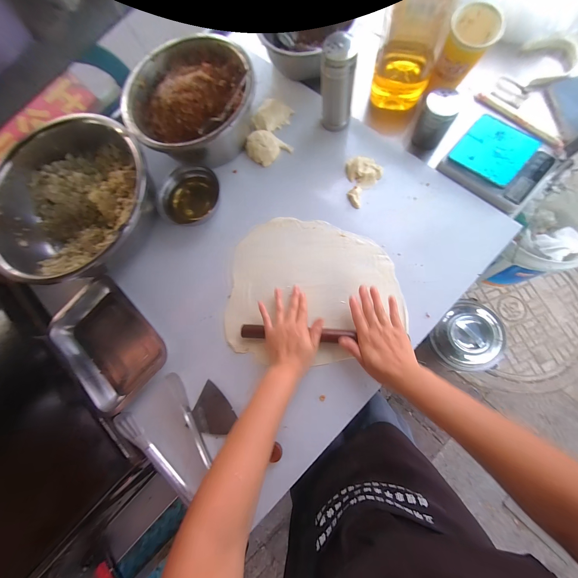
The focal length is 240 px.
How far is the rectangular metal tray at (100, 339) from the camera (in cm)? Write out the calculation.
Edges: (67, 302), (142, 388)
Actual size ≈ 23.8 cm
Apparent size = √((142 - 67)² + (388 - 302)²) = 114 px
Distance = focal length · actual size / apparent size = 240 · 23.8 / 114 = 50.1 cm
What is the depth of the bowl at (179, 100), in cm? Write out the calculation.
Edges: (120, 97), (254, 97)
Actual size ≈ 29.2 cm
Apparent size = 254 - 120 = 134 px
Distance = focal length · actual size / apparent size = 240 · 29.2 / 134 = 52.3 cm
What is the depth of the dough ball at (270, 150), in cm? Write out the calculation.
Edges: (245, 147), (292, 151)
Actual size ≈ 10.7 cm
Apparent size = √((292 - 245)² + (151 - 147)²) = 47 px
Distance = focal length · actual size / apparent size = 240 · 10.7 / 47 = 54.6 cm
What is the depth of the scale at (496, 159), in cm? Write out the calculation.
Edges: (461, 136), (541, 186)
Actual size ≈ 18.2 cm
Apparent size = √((541 - 461)² + (186 - 136)²) = 94 px
Distance = focal length · actual size / apparent size = 240 · 18.2 / 94 = 46.5 cm
